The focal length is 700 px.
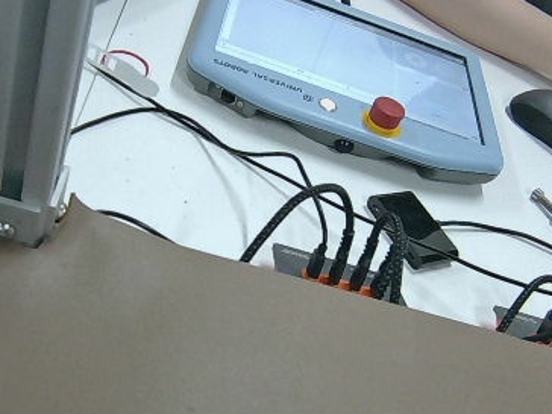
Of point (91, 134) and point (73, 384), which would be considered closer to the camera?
point (73, 384)

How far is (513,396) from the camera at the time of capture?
341mm

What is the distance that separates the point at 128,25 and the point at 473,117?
0.341 meters

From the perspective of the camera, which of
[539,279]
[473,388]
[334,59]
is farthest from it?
[334,59]

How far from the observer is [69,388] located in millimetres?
260

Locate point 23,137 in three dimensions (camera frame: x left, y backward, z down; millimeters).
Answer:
(94, -261, -26)

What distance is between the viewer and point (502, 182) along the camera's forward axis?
0.687 m

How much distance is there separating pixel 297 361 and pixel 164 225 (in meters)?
0.209

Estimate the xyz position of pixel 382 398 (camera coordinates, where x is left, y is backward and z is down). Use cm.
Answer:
(-4.8, -31.1, 8.5)

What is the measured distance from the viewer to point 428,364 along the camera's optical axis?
335 mm

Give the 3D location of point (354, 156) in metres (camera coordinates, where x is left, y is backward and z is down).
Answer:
(-0.069, -0.624, -0.044)

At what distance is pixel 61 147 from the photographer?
10.73 inches

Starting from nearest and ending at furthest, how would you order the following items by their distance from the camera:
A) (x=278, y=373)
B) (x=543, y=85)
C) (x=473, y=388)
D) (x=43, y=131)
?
(x=43, y=131) < (x=278, y=373) < (x=473, y=388) < (x=543, y=85)

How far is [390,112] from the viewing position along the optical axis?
601 millimetres

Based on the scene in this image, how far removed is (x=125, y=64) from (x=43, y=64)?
38.1 cm

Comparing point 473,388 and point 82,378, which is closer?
point 82,378

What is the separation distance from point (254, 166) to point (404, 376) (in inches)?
11.05

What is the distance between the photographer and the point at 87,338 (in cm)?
27.8

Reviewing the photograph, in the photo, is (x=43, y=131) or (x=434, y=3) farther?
(x=434, y=3)

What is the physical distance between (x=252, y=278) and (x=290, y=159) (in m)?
0.269

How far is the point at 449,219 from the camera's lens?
0.613 metres

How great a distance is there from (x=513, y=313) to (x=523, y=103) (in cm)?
40.9

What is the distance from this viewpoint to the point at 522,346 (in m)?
0.369
